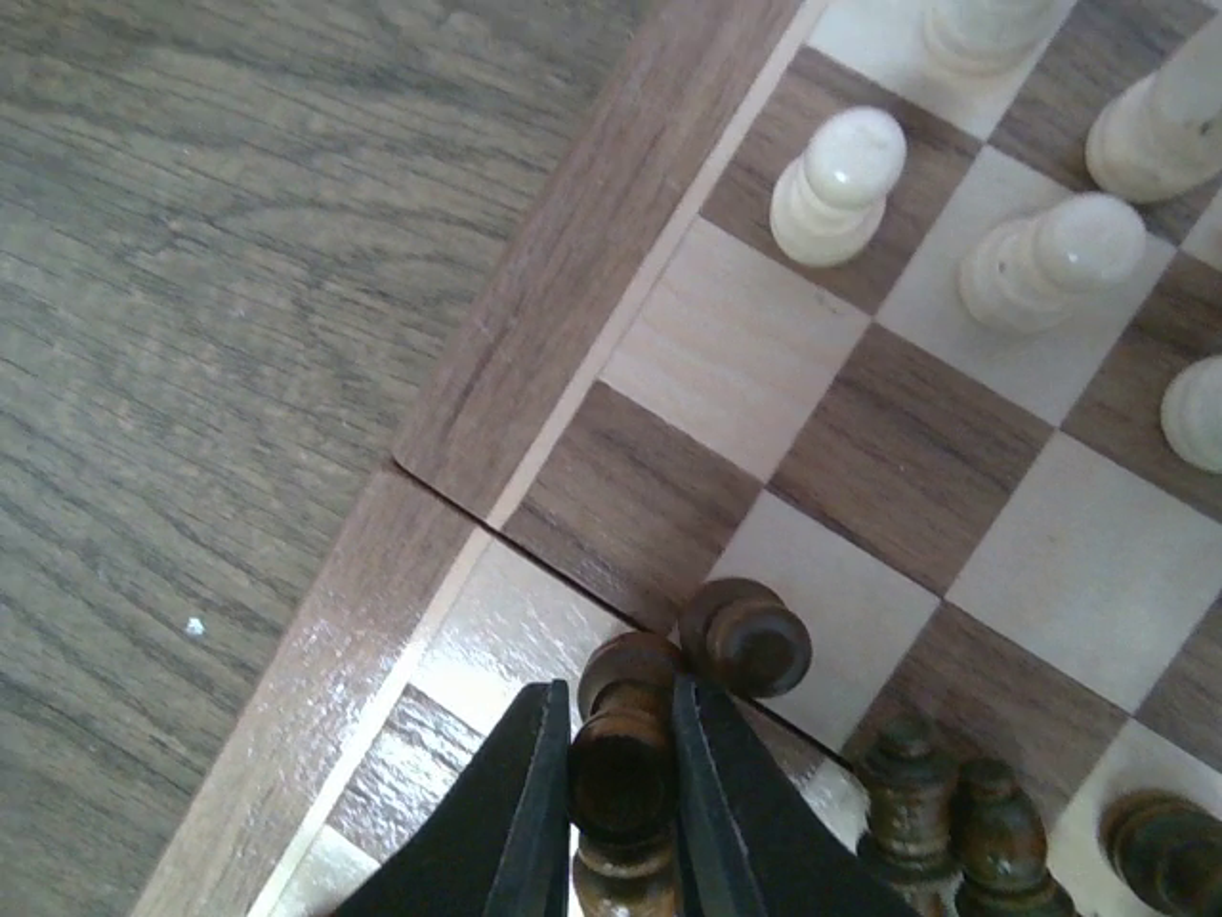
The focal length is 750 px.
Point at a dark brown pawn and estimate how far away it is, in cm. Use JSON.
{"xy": [745, 640], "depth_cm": 9.8}
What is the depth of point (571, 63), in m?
0.142
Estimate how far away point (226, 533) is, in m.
0.156
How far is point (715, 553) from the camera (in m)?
0.114
